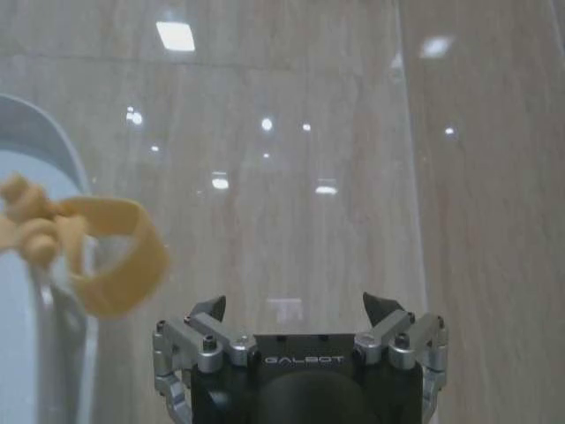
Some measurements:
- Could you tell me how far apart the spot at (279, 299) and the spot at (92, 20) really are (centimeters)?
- Looks like 68.6 centimeters.
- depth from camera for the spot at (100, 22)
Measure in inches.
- Roughly 27.9 inches.
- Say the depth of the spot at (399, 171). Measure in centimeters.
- Depth: 67.9 centimeters.
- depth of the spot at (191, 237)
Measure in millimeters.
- 601 millimeters from the camera.
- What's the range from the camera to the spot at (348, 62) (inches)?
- Roughly 29.2 inches.
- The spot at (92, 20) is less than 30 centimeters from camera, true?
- no
